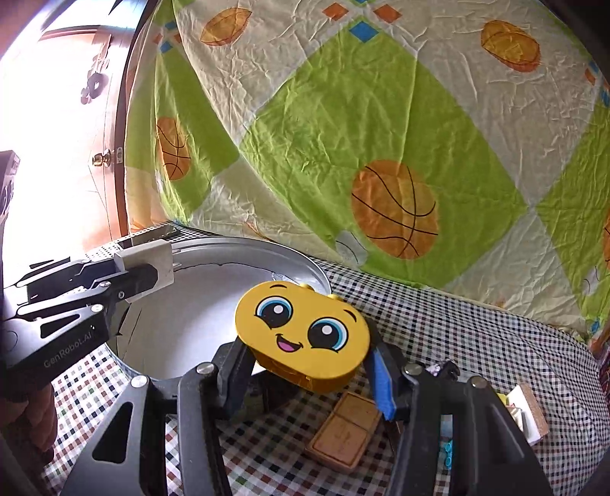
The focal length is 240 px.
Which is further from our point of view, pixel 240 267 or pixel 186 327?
pixel 240 267

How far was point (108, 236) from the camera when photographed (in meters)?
0.647

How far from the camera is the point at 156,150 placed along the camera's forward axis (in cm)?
47.1

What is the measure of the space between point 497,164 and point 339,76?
286 mm

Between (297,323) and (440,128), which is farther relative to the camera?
(440,128)

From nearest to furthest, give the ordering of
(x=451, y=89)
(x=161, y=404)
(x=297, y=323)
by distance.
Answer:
1. (x=161, y=404)
2. (x=297, y=323)
3. (x=451, y=89)

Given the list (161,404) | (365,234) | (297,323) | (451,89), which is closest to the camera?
(161,404)

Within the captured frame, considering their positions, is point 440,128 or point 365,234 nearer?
point 440,128

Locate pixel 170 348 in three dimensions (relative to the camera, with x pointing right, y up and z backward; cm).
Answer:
(-15.2, -9.5, -21.4)

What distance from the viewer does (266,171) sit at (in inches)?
16.35

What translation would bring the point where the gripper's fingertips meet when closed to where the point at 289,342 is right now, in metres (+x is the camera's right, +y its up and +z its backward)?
(-0.008, 0.003, 0.036)

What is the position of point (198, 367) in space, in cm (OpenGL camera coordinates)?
(-4.1, -4.0, -7.6)

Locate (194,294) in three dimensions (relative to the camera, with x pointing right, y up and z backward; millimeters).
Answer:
(-162, -45, -306)

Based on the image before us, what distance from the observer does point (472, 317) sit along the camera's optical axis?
332 mm

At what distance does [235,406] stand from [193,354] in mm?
178

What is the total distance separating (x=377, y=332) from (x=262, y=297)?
0.056 m

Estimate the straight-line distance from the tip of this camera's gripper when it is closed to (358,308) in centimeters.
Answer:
22.5

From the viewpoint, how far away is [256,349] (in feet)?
0.300

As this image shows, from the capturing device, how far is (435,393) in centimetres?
6.0

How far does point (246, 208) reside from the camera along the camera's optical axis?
1.548 feet

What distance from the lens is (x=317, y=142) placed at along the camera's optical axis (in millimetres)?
348

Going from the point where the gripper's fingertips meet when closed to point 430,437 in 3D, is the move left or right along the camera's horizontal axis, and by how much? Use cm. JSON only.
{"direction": "right", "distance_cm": 3.2}

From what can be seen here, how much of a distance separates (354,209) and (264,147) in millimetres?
201

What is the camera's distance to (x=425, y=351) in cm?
26.1

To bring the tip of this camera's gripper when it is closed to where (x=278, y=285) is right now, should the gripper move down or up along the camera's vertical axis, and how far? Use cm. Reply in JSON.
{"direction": "up", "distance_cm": 2.5}

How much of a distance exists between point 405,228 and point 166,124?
589mm

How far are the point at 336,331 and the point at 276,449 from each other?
0.450 ft
